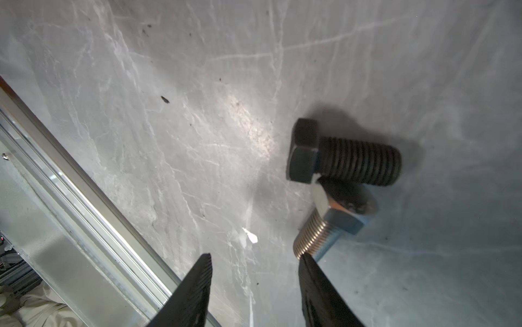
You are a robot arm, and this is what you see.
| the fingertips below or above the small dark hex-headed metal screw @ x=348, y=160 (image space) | below |
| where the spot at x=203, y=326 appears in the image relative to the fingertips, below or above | below |
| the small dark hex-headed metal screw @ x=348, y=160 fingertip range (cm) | 6.7 |
